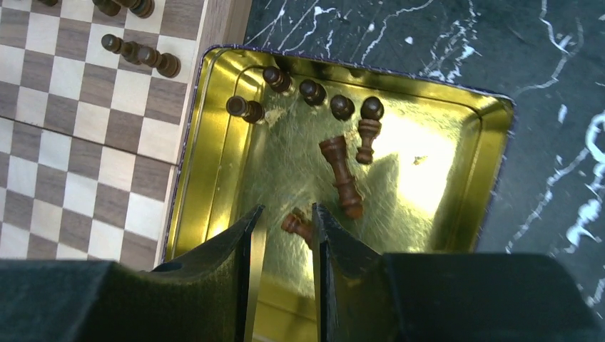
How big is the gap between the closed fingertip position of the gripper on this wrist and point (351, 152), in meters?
0.08

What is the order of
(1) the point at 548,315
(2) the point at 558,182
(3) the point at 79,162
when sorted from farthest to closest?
(3) the point at 79,162
(2) the point at 558,182
(1) the point at 548,315

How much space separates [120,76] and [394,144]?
205mm

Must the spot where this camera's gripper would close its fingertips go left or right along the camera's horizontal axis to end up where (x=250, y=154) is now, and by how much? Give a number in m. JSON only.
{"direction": "left", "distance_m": 0.031}

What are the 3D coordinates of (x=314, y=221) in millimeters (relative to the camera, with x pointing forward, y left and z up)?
(138, -5, -21)

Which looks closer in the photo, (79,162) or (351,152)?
(351,152)

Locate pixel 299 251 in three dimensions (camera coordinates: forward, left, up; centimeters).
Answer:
(22.3, 0.3, -5.6)

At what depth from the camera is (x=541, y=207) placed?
190 millimetres

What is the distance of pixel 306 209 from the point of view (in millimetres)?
220

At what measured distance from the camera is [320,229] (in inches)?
4.27

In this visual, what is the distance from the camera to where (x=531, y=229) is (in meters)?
0.19

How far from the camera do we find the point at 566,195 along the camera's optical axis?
187 millimetres

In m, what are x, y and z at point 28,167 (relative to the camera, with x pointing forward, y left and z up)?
(0.253, 0.227, 0.005)

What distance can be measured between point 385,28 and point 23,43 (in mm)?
284

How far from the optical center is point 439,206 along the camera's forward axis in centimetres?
19.9

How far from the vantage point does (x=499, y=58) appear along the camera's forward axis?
0.628ft

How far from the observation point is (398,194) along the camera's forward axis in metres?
0.20

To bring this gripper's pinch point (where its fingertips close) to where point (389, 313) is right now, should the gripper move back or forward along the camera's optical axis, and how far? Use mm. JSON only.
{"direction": "back", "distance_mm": 109}

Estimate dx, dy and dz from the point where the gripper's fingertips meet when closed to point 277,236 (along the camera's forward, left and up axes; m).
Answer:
(0.077, 0.011, -0.028)

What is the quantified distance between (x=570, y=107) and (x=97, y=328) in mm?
244

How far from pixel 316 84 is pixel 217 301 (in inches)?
5.93

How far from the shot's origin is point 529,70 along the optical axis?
0.617ft

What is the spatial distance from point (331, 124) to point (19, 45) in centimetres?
26.1

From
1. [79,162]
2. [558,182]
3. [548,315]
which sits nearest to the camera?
[548,315]

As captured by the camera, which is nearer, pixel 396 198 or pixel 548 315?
pixel 548 315

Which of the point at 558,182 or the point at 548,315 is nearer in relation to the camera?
the point at 548,315

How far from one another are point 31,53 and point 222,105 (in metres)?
0.18
